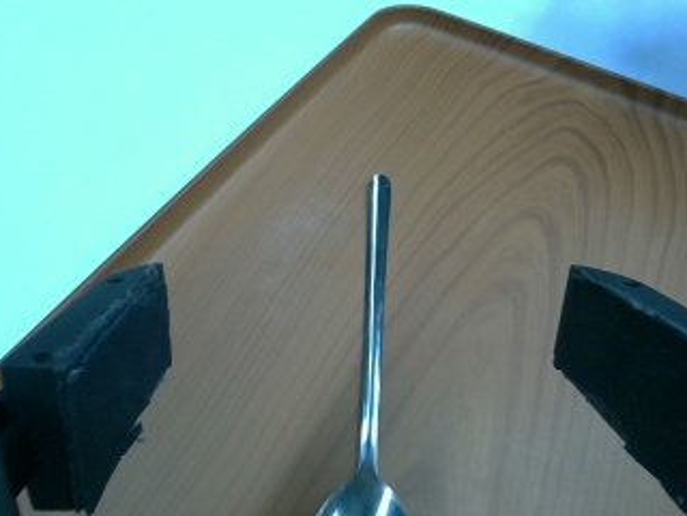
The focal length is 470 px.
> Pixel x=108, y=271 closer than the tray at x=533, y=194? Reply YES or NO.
YES
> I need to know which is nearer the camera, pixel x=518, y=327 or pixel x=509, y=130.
Pixel x=518, y=327
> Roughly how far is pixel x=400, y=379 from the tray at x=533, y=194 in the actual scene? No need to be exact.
13 cm
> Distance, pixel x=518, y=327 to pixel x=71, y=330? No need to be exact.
17 cm
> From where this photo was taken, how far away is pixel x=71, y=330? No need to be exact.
7 cm
